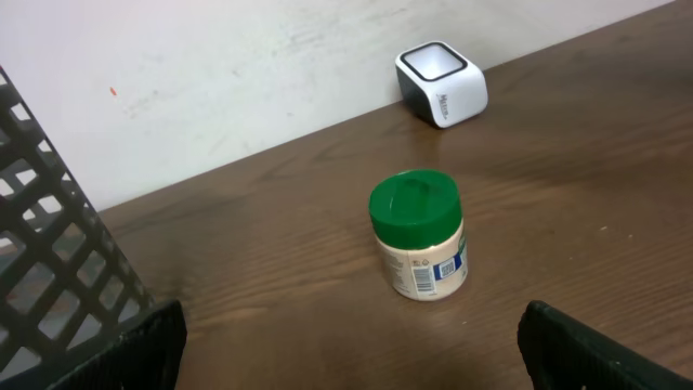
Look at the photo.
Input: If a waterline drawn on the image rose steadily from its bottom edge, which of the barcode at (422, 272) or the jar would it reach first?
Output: The barcode
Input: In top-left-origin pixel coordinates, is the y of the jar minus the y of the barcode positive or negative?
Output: Negative
